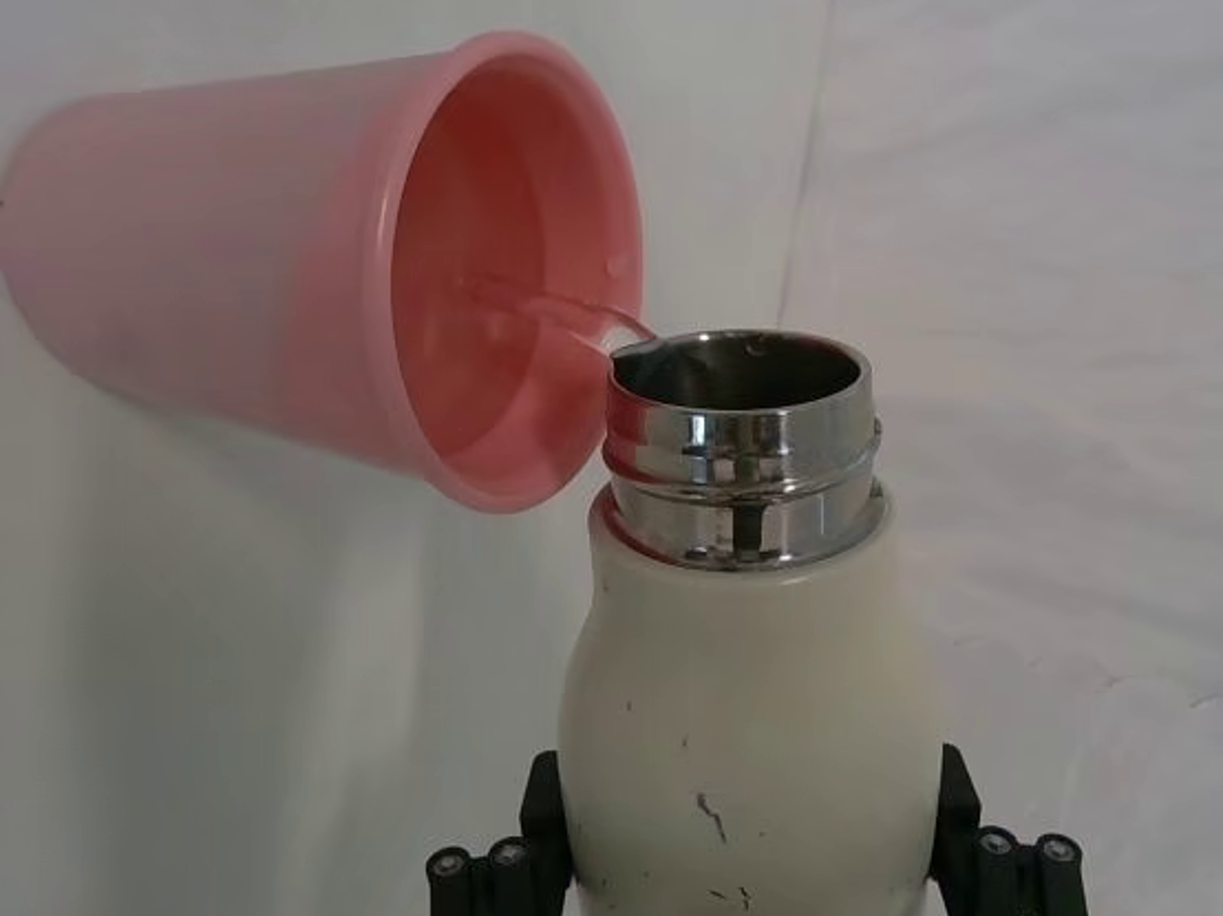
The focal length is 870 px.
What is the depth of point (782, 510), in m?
0.124
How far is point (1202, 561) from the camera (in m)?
0.443
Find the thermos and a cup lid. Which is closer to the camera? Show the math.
Thermos: at (736, 700), depth ≈ 12.9 cm
Cup lid: at (332, 261), depth ≈ 10.5 cm
Comparison: 10.5 < 12.9
Closer to the camera: cup lid
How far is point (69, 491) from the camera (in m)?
0.157
